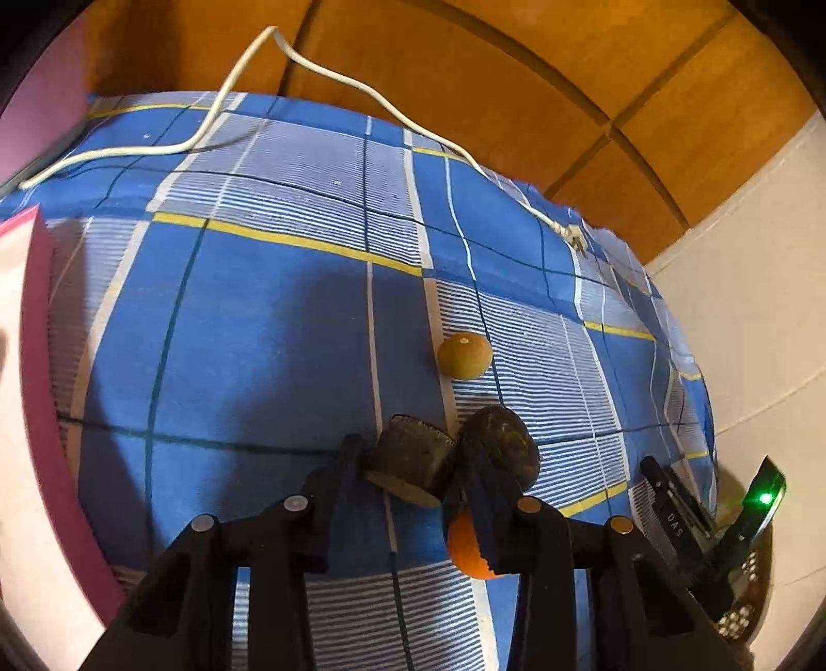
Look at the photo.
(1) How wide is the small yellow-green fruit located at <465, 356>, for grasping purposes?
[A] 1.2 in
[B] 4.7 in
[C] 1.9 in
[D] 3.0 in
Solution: A
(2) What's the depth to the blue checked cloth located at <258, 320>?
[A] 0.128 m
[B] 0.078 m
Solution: A
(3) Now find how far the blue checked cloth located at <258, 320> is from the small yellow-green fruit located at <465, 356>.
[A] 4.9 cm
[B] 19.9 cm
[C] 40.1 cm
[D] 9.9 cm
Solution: D
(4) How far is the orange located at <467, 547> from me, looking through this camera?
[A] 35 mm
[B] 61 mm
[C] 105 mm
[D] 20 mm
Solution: C
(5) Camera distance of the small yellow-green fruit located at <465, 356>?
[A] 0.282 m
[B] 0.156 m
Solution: B
